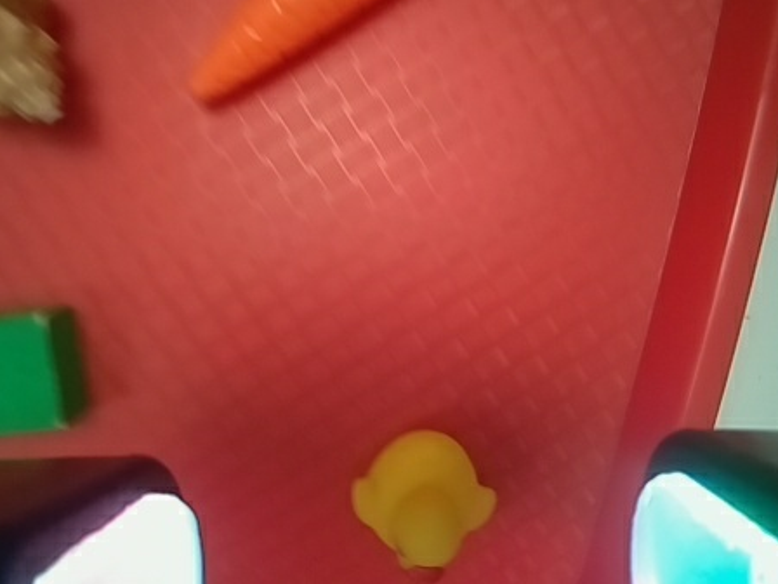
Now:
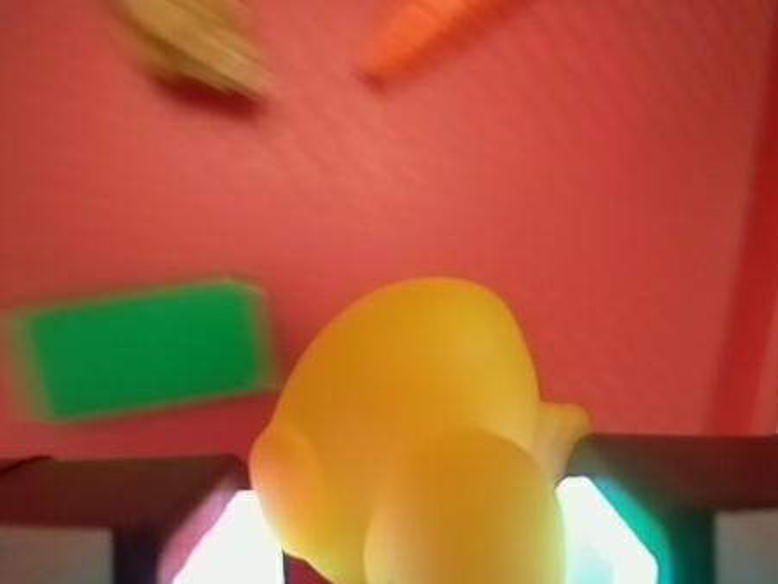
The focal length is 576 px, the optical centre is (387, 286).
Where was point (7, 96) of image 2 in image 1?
out of view
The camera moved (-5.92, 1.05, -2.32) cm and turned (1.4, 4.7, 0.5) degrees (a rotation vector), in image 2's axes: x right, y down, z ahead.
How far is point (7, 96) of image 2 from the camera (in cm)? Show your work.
In image 1: out of view, so can't triangulate
Depth by eye ~ 14.6 cm
